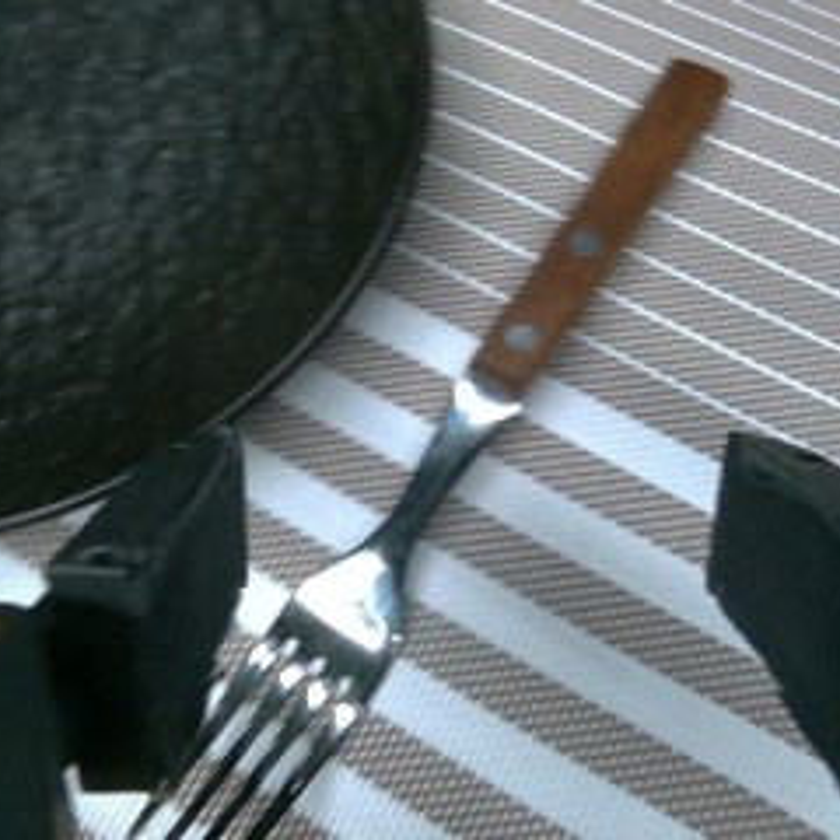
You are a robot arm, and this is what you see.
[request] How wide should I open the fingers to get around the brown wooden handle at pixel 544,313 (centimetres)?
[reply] 1.3 centimetres.
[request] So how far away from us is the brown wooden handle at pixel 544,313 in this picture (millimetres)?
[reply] 165 millimetres.
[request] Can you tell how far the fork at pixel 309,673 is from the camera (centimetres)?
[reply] 15.2 centimetres.
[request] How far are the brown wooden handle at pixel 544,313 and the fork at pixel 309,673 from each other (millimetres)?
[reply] 90 millimetres.
